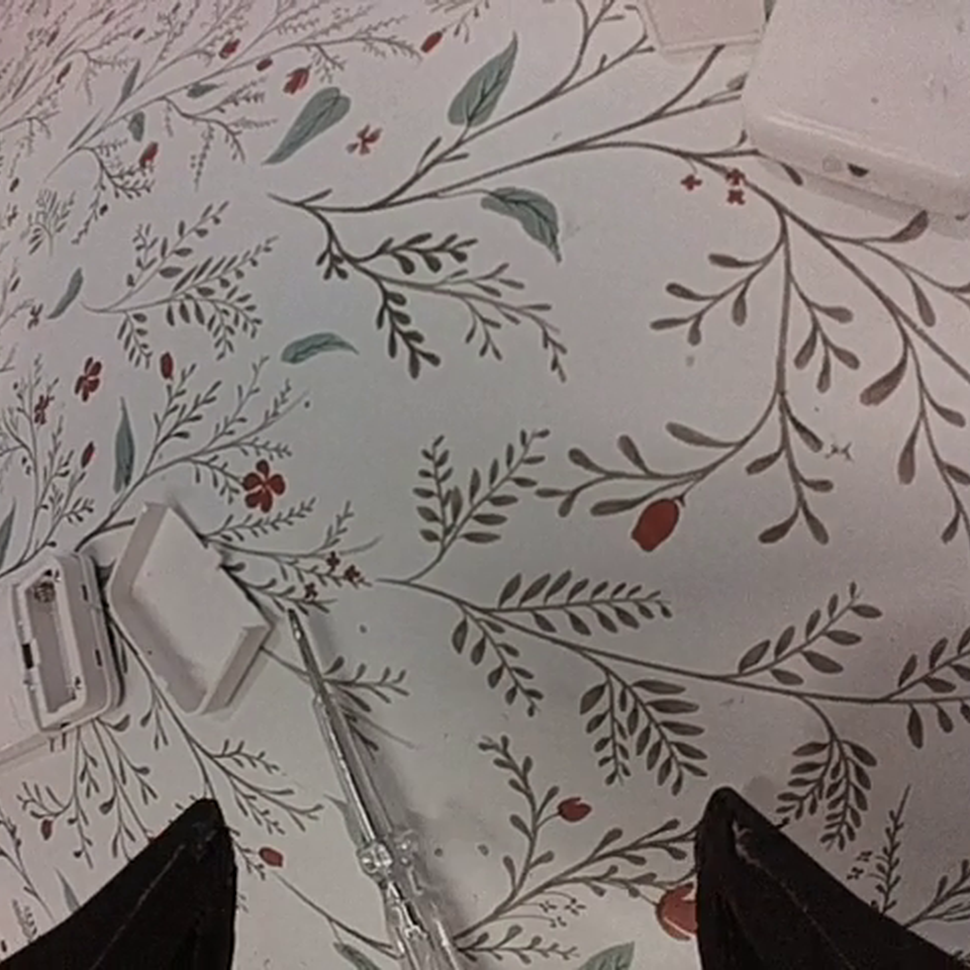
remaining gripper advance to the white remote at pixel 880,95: 62 mm
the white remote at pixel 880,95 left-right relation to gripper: right
